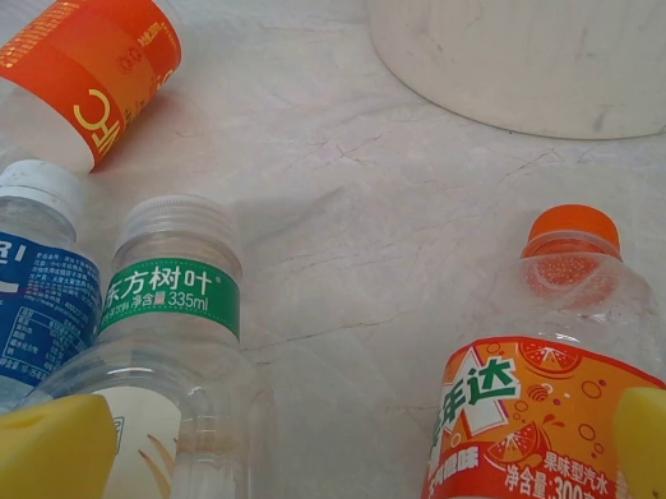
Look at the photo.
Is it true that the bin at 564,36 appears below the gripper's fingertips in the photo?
no
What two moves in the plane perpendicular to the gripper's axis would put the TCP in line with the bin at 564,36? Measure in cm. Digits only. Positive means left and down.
-8.2, -5.4
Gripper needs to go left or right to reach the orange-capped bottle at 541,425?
right
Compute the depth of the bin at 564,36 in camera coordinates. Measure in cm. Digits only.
19.9
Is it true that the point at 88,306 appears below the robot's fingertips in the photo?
no
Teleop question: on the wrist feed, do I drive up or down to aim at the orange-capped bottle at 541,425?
down
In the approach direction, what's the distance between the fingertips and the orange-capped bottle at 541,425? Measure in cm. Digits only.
0.8
